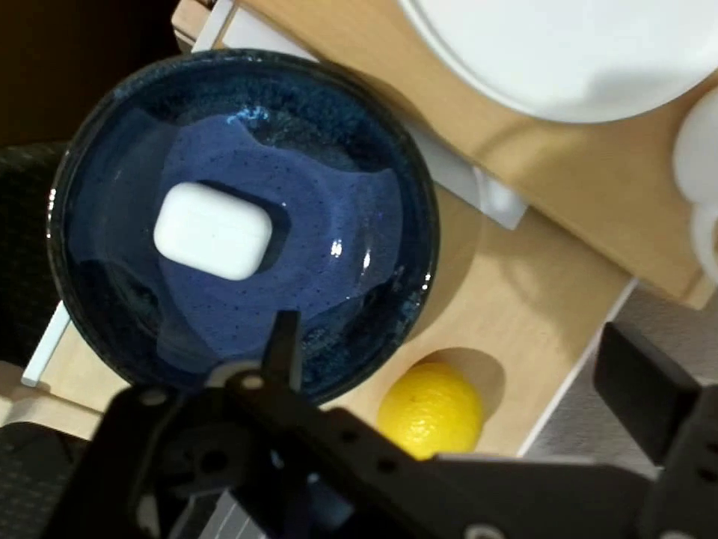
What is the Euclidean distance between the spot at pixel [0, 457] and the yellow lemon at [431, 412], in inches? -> About 39.2in.
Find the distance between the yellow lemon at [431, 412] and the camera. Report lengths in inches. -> 13.7in.
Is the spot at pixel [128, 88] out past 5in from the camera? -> Yes
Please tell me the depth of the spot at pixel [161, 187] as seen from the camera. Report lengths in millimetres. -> Approximately 307mm.
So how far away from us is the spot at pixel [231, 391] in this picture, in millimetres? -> 110mm, roughly.
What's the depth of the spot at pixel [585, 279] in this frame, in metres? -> About 0.418m from the camera.
